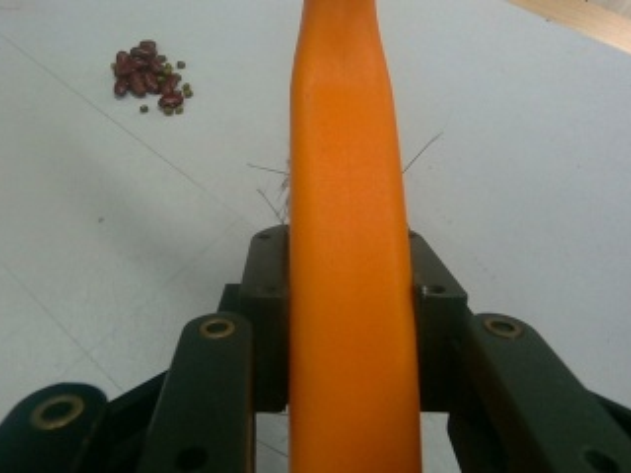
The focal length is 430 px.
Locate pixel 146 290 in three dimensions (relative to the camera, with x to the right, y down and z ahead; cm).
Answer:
(-7.6, 2.4, 19.0)

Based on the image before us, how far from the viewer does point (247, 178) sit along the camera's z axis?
0.230 meters

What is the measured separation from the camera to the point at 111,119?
9.53 inches

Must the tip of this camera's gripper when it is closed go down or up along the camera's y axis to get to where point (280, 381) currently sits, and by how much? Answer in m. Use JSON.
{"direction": "down", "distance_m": 0.020}

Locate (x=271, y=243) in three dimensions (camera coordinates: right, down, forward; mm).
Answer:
(-11, 2, 100)

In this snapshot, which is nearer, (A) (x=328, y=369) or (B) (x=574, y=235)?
(A) (x=328, y=369)

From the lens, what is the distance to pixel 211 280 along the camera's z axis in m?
0.196

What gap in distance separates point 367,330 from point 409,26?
12.06 inches

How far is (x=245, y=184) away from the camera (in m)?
0.228

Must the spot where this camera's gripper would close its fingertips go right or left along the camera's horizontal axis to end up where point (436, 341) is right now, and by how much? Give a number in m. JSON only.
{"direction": "right", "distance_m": 0.018}

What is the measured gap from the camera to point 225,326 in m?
0.072

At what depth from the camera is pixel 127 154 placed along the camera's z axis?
23.0 centimetres

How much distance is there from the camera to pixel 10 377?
164 millimetres

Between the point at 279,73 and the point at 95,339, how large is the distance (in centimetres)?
19.3

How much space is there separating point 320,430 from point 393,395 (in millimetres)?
13

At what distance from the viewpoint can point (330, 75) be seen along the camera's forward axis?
97mm

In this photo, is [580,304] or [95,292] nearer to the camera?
[95,292]

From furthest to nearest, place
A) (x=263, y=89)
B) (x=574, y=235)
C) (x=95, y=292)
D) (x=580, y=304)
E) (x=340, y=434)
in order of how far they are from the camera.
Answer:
1. (x=263, y=89)
2. (x=574, y=235)
3. (x=580, y=304)
4. (x=95, y=292)
5. (x=340, y=434)

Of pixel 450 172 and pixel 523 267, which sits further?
pixel 450 172

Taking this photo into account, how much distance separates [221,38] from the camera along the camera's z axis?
0.291 metres

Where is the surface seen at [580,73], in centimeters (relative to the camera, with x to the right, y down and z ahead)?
(18.7, -11.5, 31.1)

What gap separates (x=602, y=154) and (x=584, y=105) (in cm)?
4.4

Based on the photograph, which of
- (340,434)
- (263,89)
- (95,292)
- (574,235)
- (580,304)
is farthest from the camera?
(263,89)

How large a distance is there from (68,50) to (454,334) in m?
0.301

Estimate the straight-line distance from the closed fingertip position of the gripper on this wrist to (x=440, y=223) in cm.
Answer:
13.1

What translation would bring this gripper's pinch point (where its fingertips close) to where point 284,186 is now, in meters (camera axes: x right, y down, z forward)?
(-0.020, -0.033, 0.117)

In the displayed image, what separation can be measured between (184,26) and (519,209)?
249mm
